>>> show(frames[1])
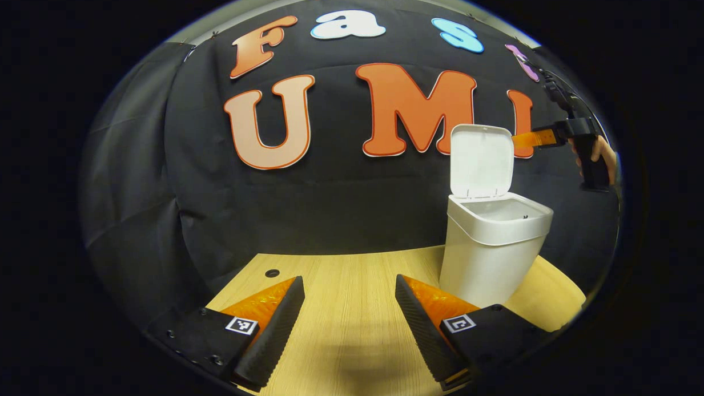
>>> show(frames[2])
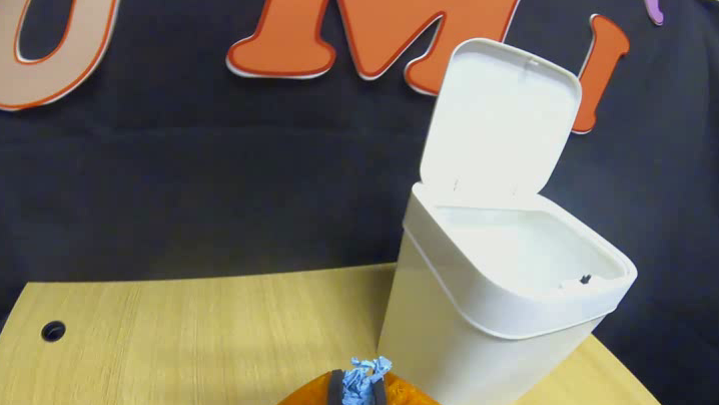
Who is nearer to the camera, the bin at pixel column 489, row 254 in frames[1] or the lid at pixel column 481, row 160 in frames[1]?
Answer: The bin.
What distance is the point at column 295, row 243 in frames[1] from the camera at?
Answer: 22.0 in.
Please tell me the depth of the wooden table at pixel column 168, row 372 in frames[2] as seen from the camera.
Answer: 12.1 in.
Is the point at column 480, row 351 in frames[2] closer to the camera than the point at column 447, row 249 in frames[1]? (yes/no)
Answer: Yes.
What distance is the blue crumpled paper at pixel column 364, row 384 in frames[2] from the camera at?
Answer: 4.2 in.
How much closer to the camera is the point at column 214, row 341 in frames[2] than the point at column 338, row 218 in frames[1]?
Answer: 5.6 in.
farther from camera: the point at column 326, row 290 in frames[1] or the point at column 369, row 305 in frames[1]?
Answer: The point at column 326, row 290 in frames[1].
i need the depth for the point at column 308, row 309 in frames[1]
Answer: 14.6 in.
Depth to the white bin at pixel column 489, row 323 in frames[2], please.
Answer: 7.3 in.
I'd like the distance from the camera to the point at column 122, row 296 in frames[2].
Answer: 15.4 in.
